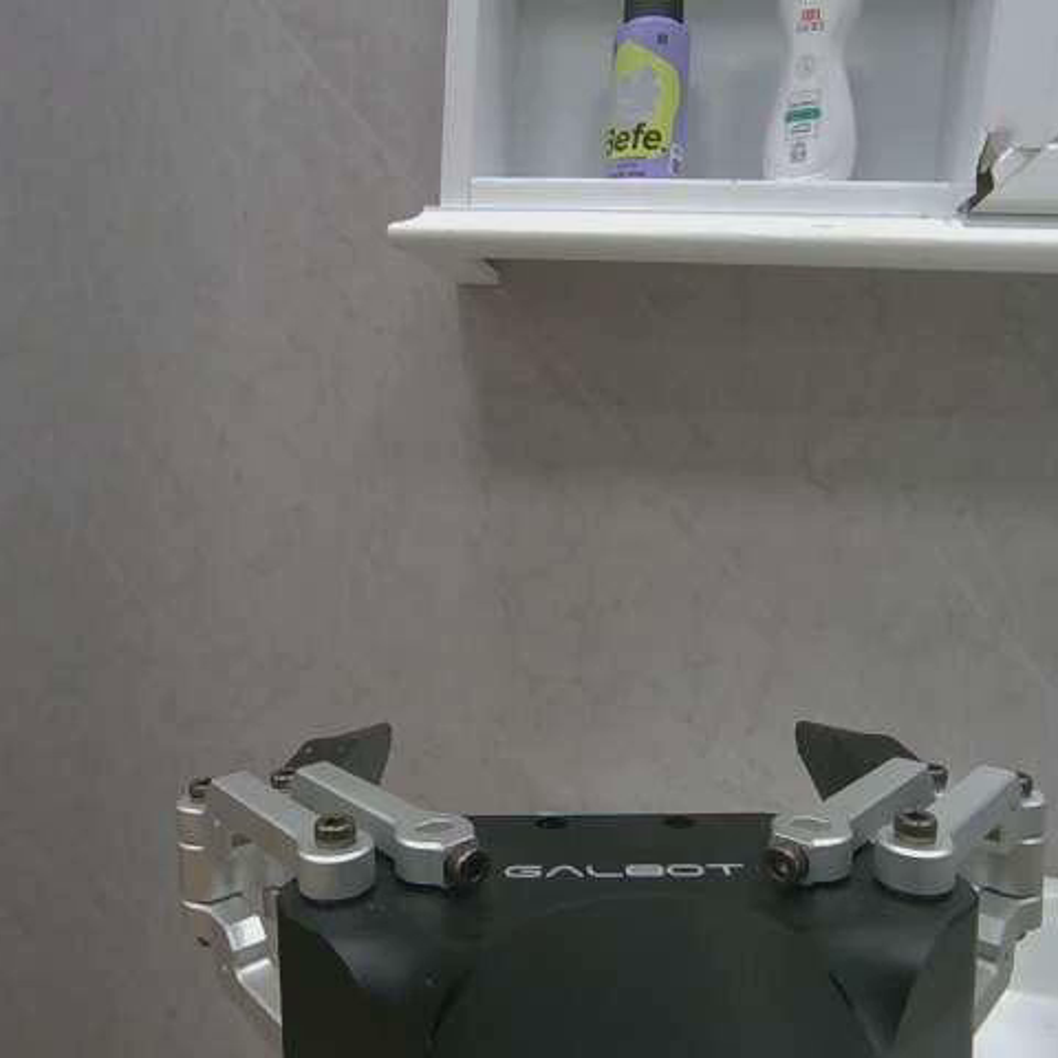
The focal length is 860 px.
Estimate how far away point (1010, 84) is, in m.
0.394
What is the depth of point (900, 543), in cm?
53.5
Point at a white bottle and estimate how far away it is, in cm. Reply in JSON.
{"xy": [812, 100], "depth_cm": 44.0}
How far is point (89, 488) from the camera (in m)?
0.626
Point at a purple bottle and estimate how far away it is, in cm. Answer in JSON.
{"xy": [646, 100], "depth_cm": 45.9}
